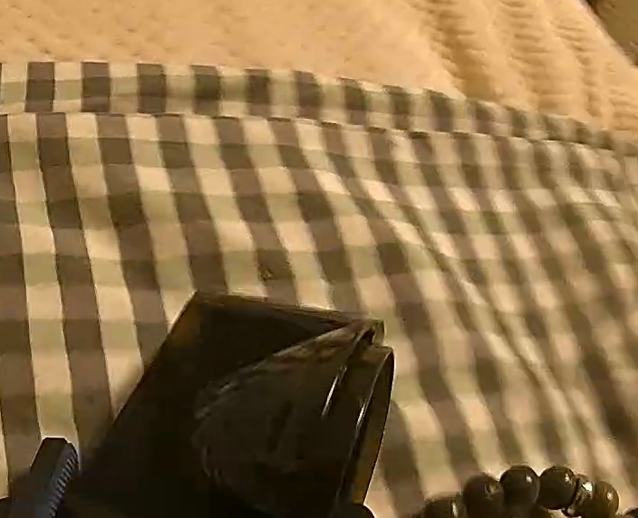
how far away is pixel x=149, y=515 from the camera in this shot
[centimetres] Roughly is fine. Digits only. 9
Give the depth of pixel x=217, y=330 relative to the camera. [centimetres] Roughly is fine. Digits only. 11
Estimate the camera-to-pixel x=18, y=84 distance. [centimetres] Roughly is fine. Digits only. 16
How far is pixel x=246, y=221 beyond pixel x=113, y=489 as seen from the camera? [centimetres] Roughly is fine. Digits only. 7
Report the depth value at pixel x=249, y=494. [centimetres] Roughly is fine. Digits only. 8
